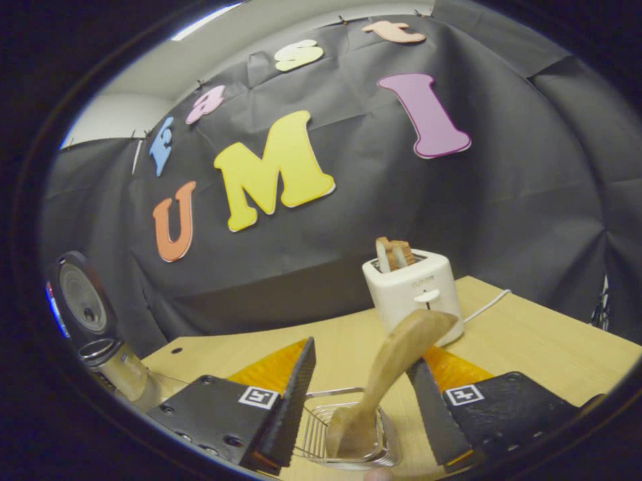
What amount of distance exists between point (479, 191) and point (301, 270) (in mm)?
514

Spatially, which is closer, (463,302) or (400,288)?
(400,288)

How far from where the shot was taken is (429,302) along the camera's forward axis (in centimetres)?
28.3

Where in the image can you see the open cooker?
(103,361)

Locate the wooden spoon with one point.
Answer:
[395, 354]

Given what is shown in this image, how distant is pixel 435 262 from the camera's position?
0.980 feet

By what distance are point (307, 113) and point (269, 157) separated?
18.4 cm

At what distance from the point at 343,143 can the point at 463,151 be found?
0.303m

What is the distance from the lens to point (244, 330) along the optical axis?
0.670 meters

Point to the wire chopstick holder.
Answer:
(315,434)

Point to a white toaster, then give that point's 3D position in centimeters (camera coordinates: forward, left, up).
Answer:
[412, 291], at (28.6, -13.0, -8.1)

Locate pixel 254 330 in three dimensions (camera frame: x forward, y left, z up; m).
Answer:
(0.657, 0.233, -0.331)

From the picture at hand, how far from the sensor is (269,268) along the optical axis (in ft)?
1.979

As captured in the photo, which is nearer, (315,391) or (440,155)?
(315,391)

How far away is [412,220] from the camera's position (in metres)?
0.490

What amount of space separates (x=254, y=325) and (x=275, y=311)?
0.119 meters

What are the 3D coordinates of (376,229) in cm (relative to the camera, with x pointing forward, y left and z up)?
(51.2, -13.2, 3.2)

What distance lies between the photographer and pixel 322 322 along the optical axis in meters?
0.565

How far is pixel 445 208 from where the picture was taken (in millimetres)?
465

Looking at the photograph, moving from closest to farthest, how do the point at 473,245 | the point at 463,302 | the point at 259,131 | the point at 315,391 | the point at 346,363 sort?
the point at 315,391
the point at 346,363
the point at 463,302
the point at 473,245
the point at 259,131

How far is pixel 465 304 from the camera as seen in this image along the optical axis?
37.3 cm
